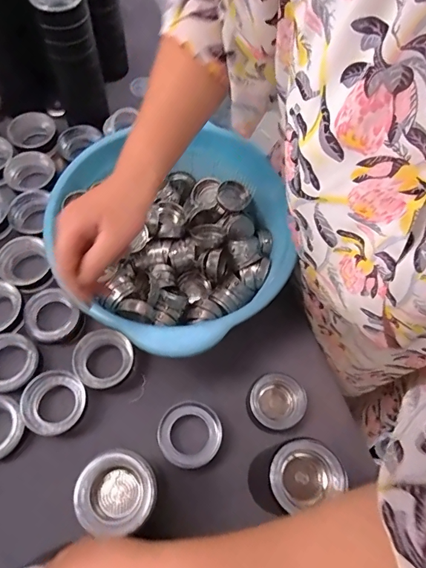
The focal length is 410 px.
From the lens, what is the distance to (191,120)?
36.9 centimetres

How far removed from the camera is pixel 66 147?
62.6 centimetres

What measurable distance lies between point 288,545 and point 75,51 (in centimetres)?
58.7

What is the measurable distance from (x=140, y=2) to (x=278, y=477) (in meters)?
1.330

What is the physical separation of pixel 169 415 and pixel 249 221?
26.0 centimetres

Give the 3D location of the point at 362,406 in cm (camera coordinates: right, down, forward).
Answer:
(27.0, 22.3, 74.0)

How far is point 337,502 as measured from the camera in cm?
24.0

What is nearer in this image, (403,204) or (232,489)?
(403,204)

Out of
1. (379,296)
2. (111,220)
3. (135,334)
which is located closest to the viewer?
(379,296)

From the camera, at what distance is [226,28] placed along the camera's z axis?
340 mm

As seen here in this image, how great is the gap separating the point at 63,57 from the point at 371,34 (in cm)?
45.2

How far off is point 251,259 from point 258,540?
323mm

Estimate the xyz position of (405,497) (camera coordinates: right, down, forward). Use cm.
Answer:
(10.1, 11.2, 21.3)

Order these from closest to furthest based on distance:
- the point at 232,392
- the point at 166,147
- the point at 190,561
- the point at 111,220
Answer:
1. the point at 190,561
2. the point at 111,220
3. the point at 166,147
4. the point at 232,392

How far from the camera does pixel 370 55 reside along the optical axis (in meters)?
0.226

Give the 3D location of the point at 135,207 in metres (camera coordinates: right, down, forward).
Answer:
(-0.063, -0.063, 0.338)

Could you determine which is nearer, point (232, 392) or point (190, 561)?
point (190, 561)

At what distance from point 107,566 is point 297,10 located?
0.352 m

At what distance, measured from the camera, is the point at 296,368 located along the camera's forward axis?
1.714 ft

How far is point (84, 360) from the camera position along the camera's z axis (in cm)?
48.6

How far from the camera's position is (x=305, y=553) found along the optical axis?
216 millimetres

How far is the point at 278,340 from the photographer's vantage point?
52.9cm

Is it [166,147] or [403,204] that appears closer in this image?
[403,204]
